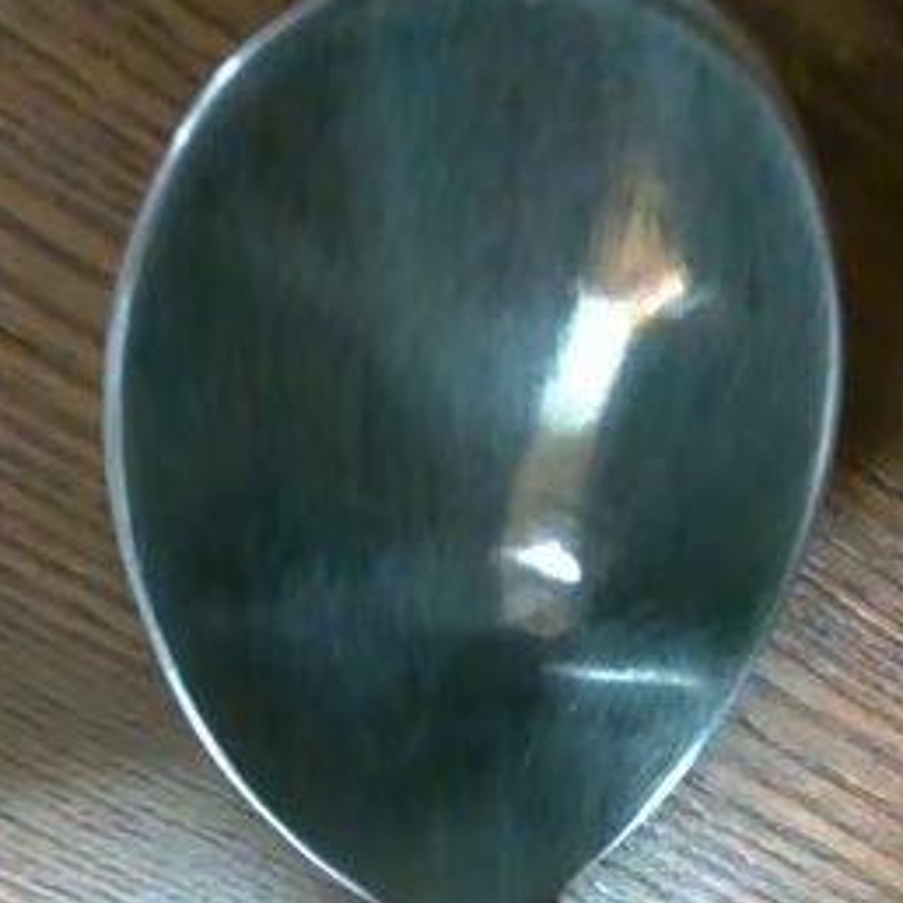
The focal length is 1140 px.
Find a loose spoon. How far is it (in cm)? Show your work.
Location: (470, 509)
Endpoints: (145, 612), (771, 612)
Size in the image = 771 - 145 = 626 px
Physical size ≈ 4.4 cm
Distance from the camera = focal length · physical size / size in the image = 1140 · 4.4 / 626 = 8.0 cm
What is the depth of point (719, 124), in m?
0.068
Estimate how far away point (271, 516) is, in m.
0.077
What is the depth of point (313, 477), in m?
0.076
